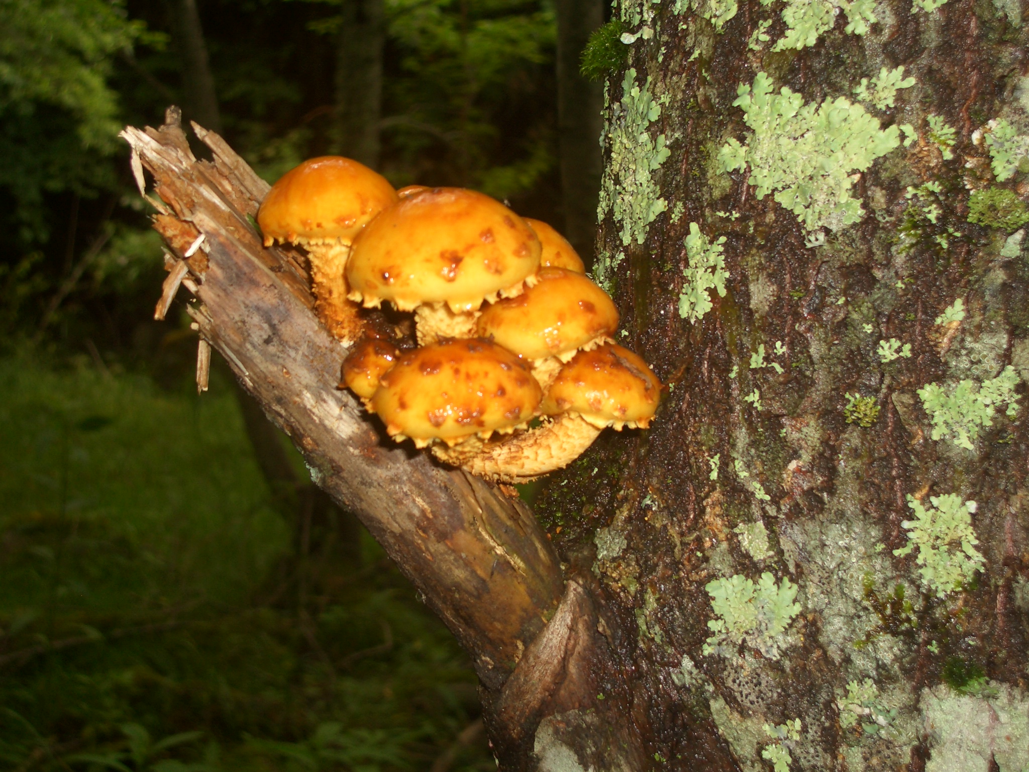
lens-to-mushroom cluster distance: 31.4 centimetres
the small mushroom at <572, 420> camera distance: 32.6 centimetres
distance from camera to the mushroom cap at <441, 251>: 28.1 centimetres
